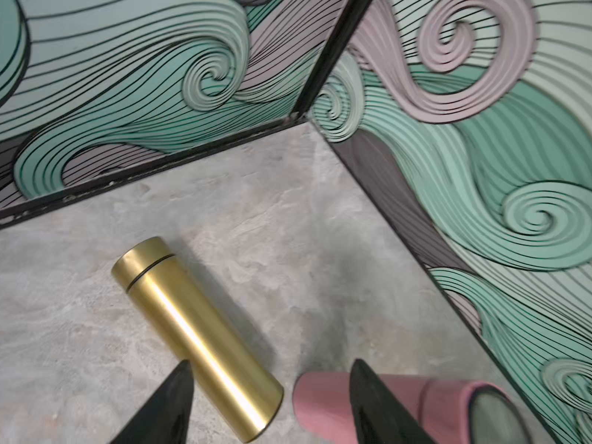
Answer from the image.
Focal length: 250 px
Q: Can you see the gold thermos?
A: Yep.
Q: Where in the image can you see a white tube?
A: No white tube visible.
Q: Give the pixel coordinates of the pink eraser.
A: Not in frame.
